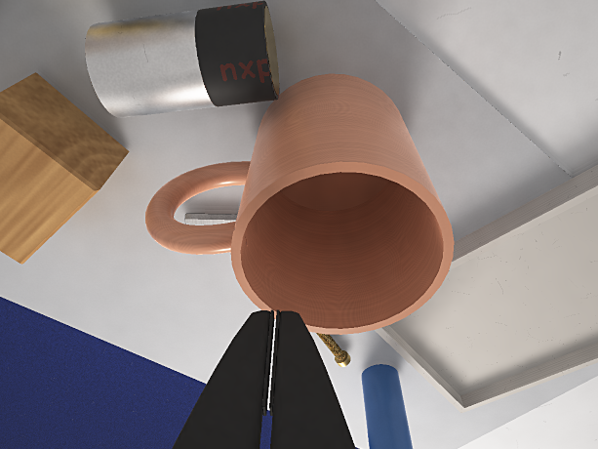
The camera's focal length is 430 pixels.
**Question:** What is the direct line distance between the tray at <520, 298> and the cylinder at <385, 415>?
1) 16.5 centimeters
2) 10.3 centimeters
**Answer:** 2) 10.3 centimeters

**Question:** What is the direct line distance between the spot at pixel <166, 260> and the bolt at <336, 349>?
1) 11.5 centimeters
2) 30.4 centimeters
3) 49.5 centimeters
4) 18.7 centimeters
**Answer:** 1) 11.5 centimeters

**Question:** What is the direct line distance between the mug at <324, 223> and the battery at <183, 61>?
1) 9.3 centimeters
2) 43.1 centimeters
3) 4.3 centimeters
4) 20.0 centimeters
**Answer:** 1) 9.3 centimeters

**Question:** What is the direct line distance between the spot at pixel <145, 264> and the block at <41, 164>?
1) 8.8 centimeters
2) 25.6 centimeters
3) 15.0 centimeters
**Answer:** 1) 8.8 centimeters

